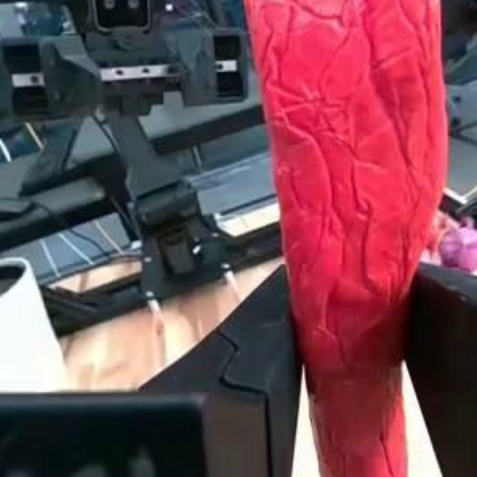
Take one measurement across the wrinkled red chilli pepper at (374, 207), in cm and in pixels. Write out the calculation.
Physical span ~ 2.6 cm
Edge pixels: (280, 219), (440, 199)
Span in the image = sqrt((440 - 280)**2 + (219 - 199)**2) = 161 px
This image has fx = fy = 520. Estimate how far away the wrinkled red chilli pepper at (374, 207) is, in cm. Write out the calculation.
Depth = focal length * physical span / span in the image = 520 * 2.6 / 161 = 8.4 cm
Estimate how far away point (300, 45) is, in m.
0.07
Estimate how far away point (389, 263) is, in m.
0.08
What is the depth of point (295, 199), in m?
0.08
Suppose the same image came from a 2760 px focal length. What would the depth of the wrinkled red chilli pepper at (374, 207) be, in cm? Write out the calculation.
Depth = focal length * physical span / span in the image = 2760 * 2.6 / 161 = 44.6 cm
